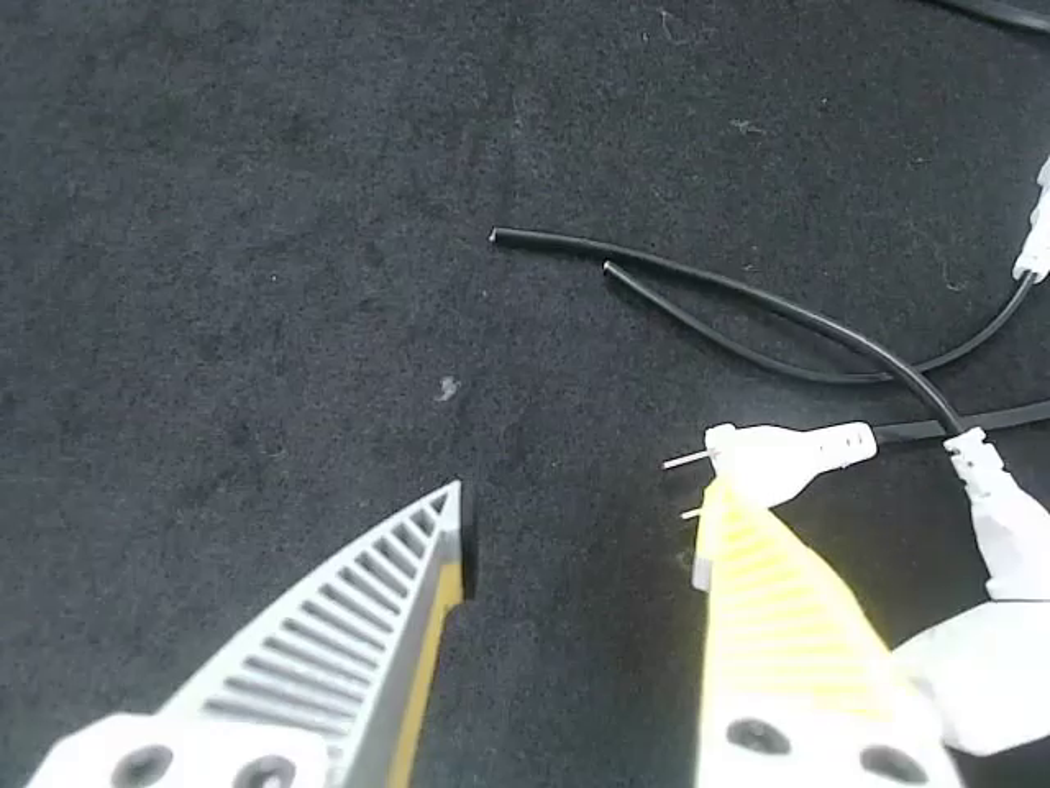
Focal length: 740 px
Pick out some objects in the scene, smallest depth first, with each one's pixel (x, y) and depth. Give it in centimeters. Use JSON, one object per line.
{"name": "white plastic connector", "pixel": [1011, 527], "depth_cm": 16.4}
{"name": "white plastic connector", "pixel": [766, 465], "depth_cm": 17.5}
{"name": "black cable", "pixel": [1031, 414], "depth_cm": 18.9}
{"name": "white plastic connector", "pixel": [1034, 256], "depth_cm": 19.2}

